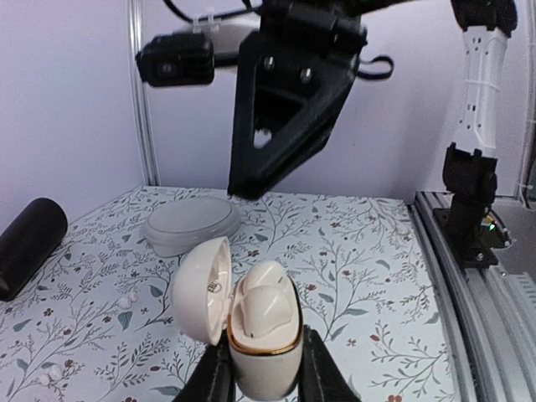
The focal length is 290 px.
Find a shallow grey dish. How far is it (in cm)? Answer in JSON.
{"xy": [190, 224], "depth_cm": 46.5}
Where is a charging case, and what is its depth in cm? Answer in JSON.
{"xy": [262, 352], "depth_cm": 6.8}
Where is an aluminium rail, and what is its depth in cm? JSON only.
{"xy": [468, 276], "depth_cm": 31.4}
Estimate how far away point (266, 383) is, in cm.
7.0
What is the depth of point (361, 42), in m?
0.138
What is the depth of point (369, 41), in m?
0.537
